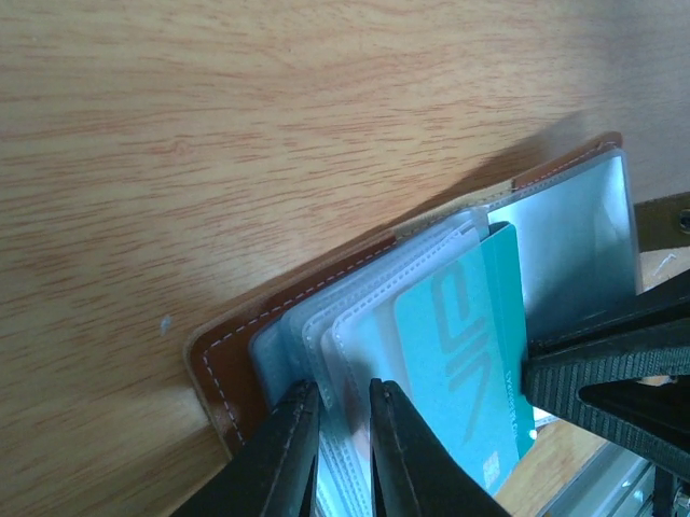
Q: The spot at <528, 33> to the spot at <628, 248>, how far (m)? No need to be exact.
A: 0.08 m.
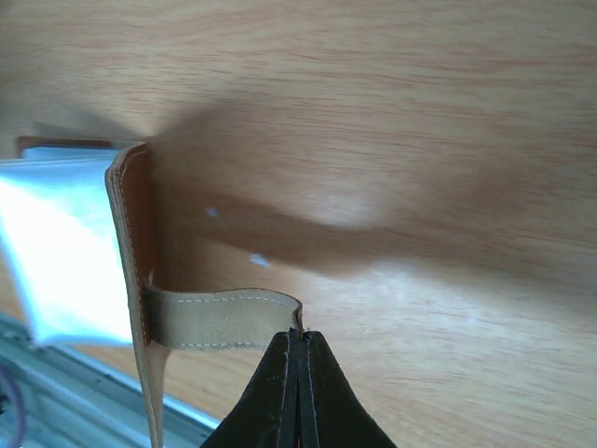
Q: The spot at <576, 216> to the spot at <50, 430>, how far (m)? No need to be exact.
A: 0.35 m.
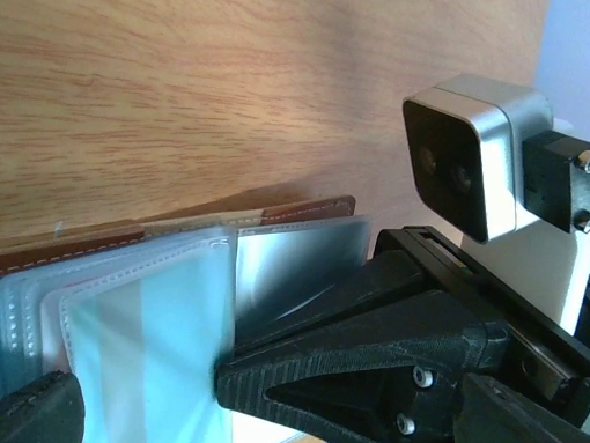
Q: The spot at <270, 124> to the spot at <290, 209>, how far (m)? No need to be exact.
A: 0.03 m.
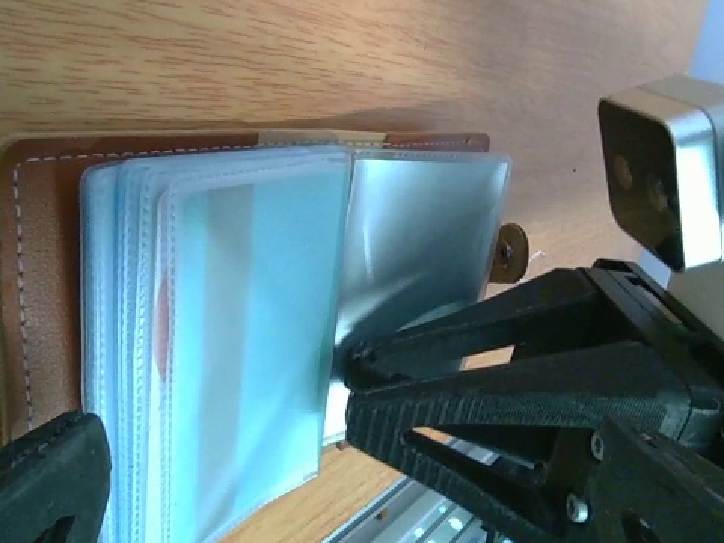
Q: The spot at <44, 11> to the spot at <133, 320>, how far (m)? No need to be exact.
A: 0.05 m.
